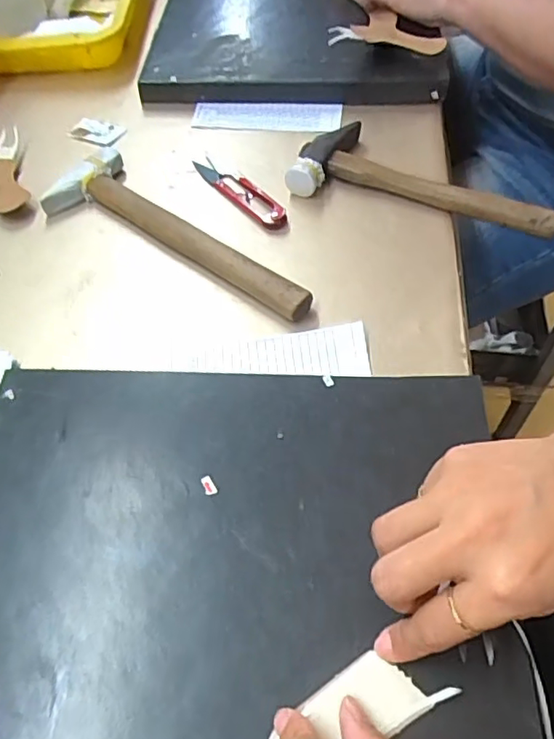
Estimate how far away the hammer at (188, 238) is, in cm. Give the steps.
Edges: (48, 190), (311, 303)
Physical size parallel to the image plane ≈ 22.6 cm
Size in the image = √((311 - 48)² + (303 - 190)²) = 286 px
Focal length ≈ 580 px
Distance = focal length · physical size / size in the image = 580 · 22.6 / 286 = 45.8 cm
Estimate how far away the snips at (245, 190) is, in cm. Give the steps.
Edges: (193, 160), (282, 228)
Physical size parallel to the image plane ≈ 9.6 cm
Size in the image = √((282 - 193)² + (228 - 160)²) = 112 px
Distance = focal length · physical size / size in the image = 580 · 9.6 / 112 = 49.7 cm
